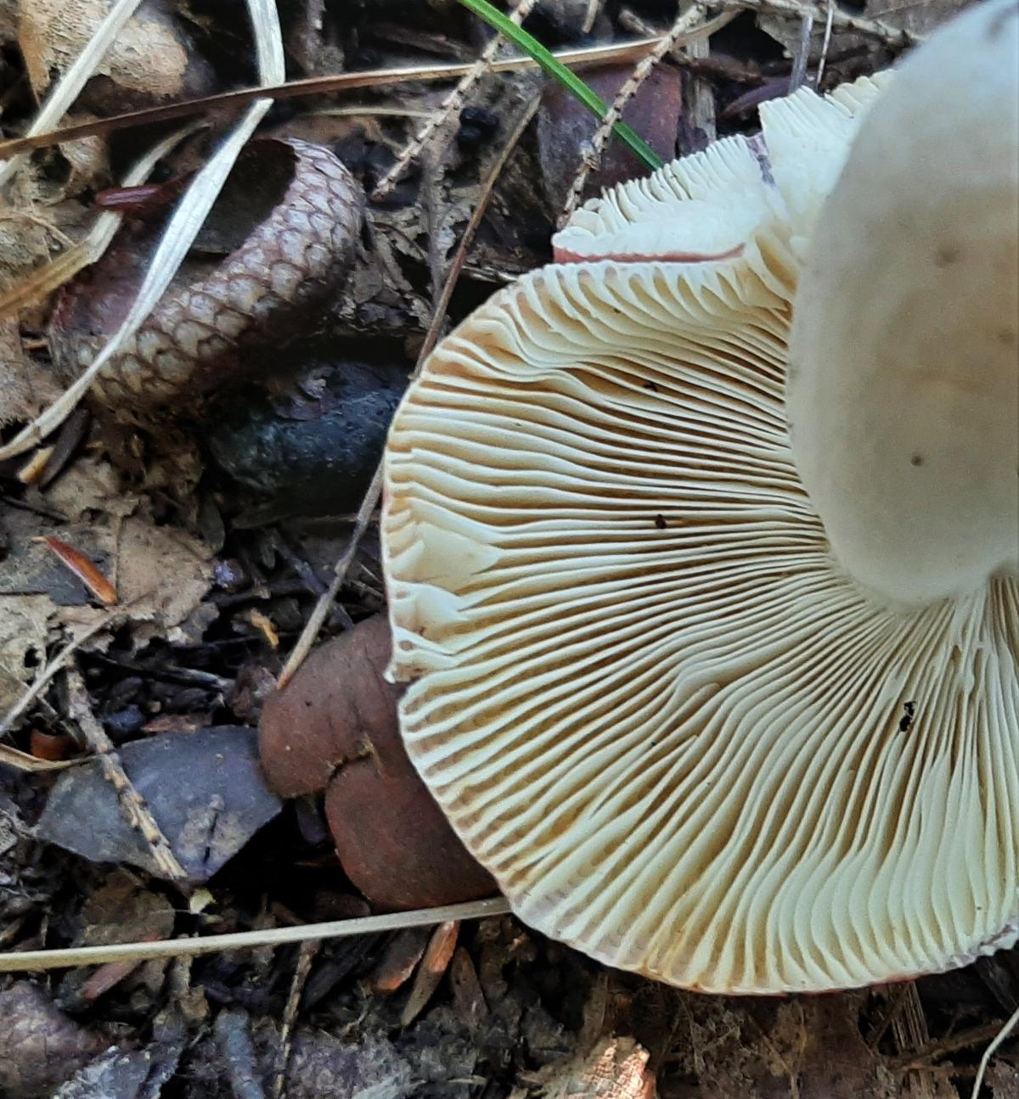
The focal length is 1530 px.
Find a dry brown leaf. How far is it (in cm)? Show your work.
Position in the image: (366, 776)
Edge pixels: (306, 659), (430, 904)
Span in pixels = √((430 − 306)² + (904 − 659)²) = 275 px
Real span ≈ 1.8 cm
Distance from the camera = focal length × real span ÷ span in pixels = 1530 × 1.8 ÷ 275 = 10.0 cm
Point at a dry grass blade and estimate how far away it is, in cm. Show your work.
Position in the image: (421, 355)
Edge pixels: (280, 689), (536, 96)
Span in pixels = √((536 − 280)² + (689 − 96)²) = 646 px
Real span ≈ 4.5 cm
Distance from the camera = focal length × real span ÷ span in pixels = 1530 × 4.5 ÷ 646 = 10.7 cm
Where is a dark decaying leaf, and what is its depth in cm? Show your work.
Position in the image: (176, 796)
Edge pixels: (37, 827), (264, 782)
Span in pixels = √((264 − 37)² + (827 − 782)²) = 231 px
Real span ≈ 1.5 cm
Distance from the camera = focal length × real span ÷ span in pixels = 1530 × 1.5 ÷ 231 = 9.9 cm
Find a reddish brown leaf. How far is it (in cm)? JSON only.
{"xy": [82, 570], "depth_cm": 10.7}
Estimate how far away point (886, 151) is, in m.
0.069
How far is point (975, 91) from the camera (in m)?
0.067
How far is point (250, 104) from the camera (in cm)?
11.3
